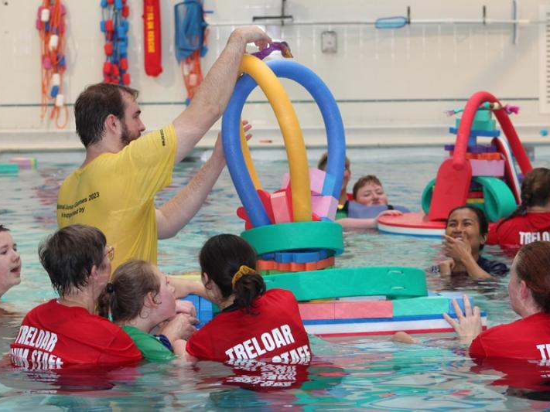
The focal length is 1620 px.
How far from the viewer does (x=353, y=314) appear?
8019 millimetres

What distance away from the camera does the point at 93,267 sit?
6.56 metres

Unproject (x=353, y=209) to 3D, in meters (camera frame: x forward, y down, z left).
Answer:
(14.11, 0.03, -0.69)

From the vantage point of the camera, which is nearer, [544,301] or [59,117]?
[544,301]

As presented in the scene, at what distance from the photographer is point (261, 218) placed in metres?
8.27

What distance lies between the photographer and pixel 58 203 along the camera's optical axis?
7876 millimetres

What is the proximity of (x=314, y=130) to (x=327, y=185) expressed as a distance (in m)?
16.1

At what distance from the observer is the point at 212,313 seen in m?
8.04

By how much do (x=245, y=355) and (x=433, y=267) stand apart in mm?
4329

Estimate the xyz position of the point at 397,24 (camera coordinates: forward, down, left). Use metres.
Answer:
(25.19, -2.82, -1.90)

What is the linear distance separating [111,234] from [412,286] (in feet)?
5.44

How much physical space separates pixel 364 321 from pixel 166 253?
4562mm

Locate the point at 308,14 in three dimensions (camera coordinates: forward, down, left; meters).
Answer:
(25.49, -3.01, -0.52)

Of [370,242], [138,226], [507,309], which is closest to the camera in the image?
[138,226]

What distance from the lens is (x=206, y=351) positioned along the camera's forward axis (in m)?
6.79

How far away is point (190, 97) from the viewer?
25317 millimetres

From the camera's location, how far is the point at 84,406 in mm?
5898

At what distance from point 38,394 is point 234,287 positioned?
0.90 metres

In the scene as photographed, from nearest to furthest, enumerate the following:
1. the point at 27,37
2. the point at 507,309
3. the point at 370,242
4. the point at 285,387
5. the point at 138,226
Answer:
1. the point at 285,387
2. the point at 138,226
3. the point at 507,309
4. the point at 370,242
5. the point at 27,37

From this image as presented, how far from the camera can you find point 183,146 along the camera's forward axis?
706 cm

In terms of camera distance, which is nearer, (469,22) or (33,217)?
(33,217)

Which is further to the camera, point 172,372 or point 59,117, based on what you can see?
point 59,117

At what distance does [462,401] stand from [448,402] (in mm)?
56
